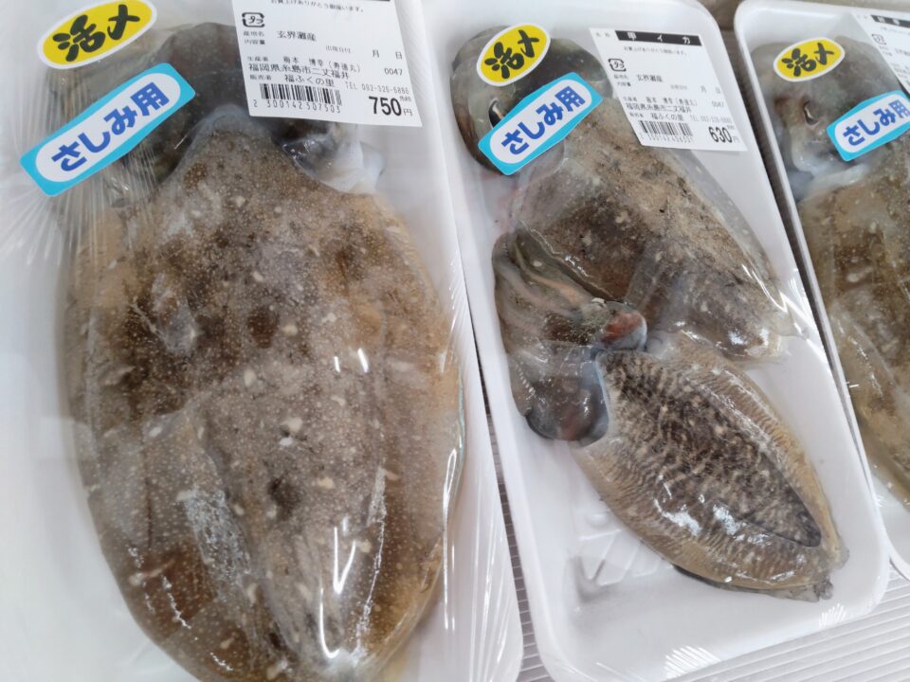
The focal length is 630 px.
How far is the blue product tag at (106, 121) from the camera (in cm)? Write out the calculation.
Edge pixels: (34, 182), (181, 75)
True size ≈ 5.3 cm
Size in the image = √((181 - 34)² + (182 - 75)²) = 182 px
Distance = focal length × true size / size in the image = 630 × 5.3 / 182 = 18.3 cm
